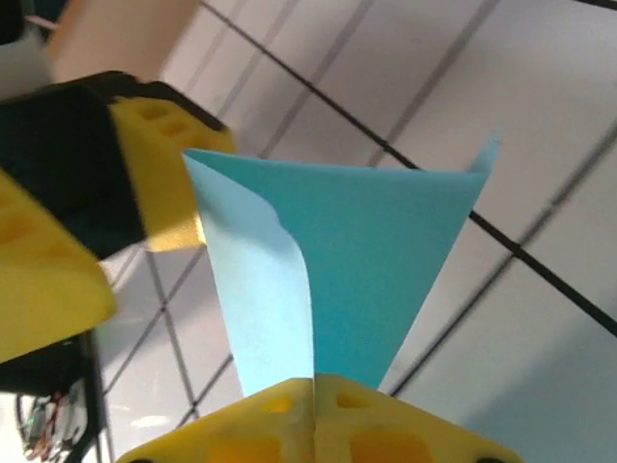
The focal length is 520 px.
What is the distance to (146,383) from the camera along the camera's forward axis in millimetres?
384

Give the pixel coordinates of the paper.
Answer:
(373,249)

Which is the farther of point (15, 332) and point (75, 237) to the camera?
point (75, 237)

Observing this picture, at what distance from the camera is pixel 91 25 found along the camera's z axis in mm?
621

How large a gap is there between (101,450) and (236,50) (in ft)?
1.164

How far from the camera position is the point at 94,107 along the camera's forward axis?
7.03 inches

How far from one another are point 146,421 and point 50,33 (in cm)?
48.9

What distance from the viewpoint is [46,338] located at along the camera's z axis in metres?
0.125

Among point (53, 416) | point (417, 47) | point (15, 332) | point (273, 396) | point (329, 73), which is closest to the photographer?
point (273, 396)

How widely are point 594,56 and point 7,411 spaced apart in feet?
2.211

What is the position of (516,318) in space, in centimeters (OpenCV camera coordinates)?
(7.8, 3.2, 19.4)

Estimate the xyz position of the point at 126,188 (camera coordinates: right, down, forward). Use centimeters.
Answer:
(-6.8, -1.6, 19.2)

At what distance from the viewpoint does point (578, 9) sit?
217mm

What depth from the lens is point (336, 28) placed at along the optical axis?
0.353 metres

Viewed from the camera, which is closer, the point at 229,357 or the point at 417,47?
the point at 417,47

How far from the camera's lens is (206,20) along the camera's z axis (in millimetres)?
554

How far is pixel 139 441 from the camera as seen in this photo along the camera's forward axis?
364 millimetres

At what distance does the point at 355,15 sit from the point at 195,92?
0.218 meters
